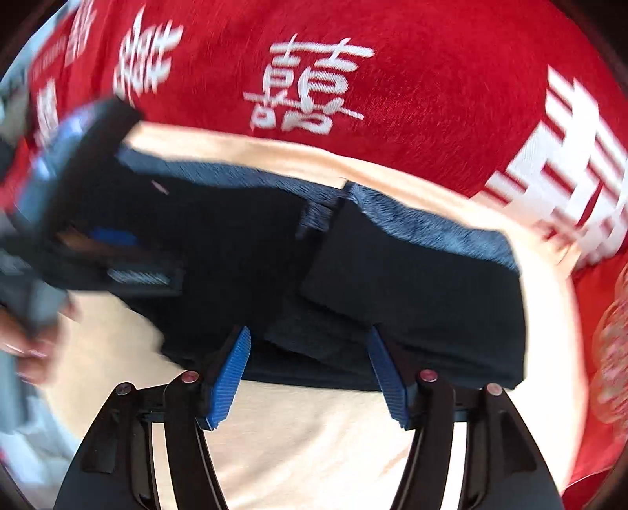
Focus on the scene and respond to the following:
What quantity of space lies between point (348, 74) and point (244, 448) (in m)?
0.36

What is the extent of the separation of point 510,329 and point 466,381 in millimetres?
65

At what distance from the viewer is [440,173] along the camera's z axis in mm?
251

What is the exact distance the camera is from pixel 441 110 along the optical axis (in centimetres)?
19.1

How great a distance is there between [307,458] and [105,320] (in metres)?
0.24

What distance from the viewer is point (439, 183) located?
0.26 m

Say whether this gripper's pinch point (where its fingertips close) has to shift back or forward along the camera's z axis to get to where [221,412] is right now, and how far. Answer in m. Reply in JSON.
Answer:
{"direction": "back", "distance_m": 0.060}

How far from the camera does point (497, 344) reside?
0.505 feet

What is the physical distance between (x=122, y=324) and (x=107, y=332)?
26 mm

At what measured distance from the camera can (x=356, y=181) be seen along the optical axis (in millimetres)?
267

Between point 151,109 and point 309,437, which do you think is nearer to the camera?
point 309,437

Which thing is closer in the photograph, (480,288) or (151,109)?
(480,288)

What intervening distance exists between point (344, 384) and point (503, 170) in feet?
0.99

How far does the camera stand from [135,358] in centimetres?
17.4

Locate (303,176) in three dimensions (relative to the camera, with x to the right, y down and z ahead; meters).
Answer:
(-0.007, -0.102, 0.276)

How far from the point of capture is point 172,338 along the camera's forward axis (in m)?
0.18

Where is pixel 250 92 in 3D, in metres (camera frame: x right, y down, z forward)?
(-0.077, -0.222, 0.253)

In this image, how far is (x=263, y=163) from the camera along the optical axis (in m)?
0.28

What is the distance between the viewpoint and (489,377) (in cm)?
15.0

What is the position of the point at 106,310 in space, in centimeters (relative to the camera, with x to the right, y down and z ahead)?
(-22.2, 5.2, 19.1)

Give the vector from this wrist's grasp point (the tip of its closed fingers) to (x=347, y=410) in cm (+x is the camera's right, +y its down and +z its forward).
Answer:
(2.9, 7.9, 3.3)

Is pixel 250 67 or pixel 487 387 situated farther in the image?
pixel 250 67

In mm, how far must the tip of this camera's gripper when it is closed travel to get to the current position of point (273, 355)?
59

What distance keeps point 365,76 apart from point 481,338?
0.27 metres

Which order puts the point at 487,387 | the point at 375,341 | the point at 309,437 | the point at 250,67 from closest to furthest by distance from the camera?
the point at 487,387 < the point at 375,341 < the point at 309,437 < the point at 250,67

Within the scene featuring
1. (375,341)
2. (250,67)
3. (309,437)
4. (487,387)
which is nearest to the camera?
(487,387)

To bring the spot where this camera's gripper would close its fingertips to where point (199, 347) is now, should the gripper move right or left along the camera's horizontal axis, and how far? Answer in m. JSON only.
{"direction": "left", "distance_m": 0.090}
